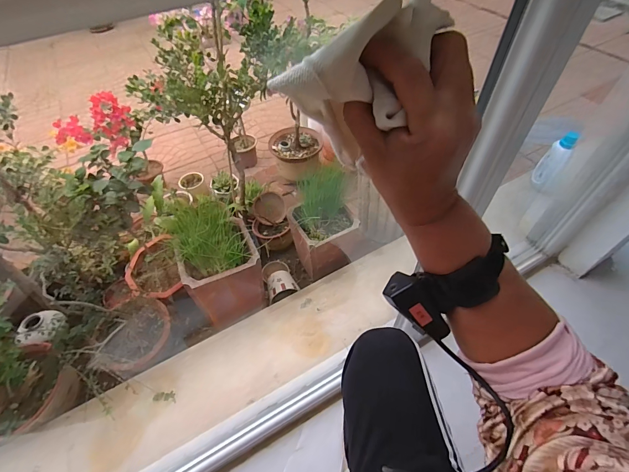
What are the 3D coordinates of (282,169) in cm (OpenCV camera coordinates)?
(-16.4, -34.0, 168.2)

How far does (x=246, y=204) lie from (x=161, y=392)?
79.5 centimetres

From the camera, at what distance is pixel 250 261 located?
3.450 ft

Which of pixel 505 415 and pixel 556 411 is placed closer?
pixel 556 411

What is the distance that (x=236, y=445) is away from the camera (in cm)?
84.4

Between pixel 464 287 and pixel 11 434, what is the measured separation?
129.2 cm

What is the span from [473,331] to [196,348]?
3.282 feet

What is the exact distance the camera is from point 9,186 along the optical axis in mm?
965

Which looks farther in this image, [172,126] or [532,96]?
[172,126]

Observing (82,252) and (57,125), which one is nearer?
(82,252)

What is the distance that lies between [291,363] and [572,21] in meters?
1.024

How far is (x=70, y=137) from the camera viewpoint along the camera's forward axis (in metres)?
1.473

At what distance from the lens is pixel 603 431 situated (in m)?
0.233

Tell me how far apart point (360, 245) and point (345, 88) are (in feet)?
3.537

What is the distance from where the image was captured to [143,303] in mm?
1173

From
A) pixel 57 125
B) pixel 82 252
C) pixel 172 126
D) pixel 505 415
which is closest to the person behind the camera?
pixel 505 415

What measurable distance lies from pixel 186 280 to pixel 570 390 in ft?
3.111

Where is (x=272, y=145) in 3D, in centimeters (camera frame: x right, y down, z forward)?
(-20.9, -44.8, 161.6)

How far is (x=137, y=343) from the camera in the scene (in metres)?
1.102

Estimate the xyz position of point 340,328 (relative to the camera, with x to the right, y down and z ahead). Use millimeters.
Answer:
(87, 306, 1080)

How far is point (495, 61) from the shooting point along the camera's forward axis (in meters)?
0.344

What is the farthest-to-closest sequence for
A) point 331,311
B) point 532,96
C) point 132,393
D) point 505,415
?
point 331,311
point 132,393
point 532,96
point 505,415

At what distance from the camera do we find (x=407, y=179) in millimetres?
237
